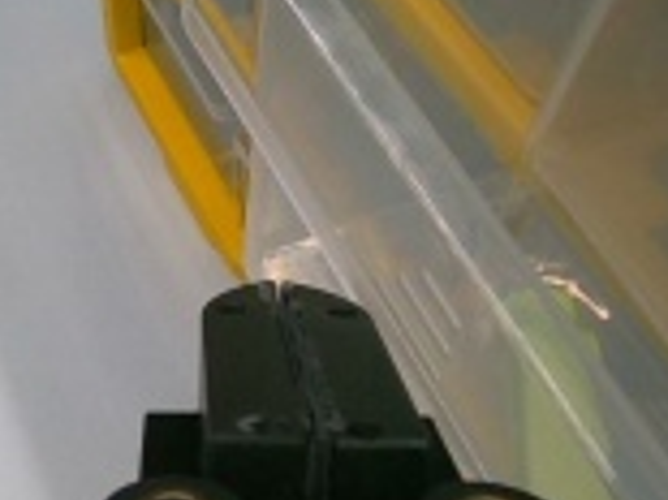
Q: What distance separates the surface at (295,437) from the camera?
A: About 8.1cm
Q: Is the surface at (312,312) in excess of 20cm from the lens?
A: No
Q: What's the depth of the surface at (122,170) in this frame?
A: About 46.1cm
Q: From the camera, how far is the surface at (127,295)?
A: About 42.1cm
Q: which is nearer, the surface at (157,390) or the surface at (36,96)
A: The surface at (157,390)
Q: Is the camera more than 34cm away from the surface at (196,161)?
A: Yes
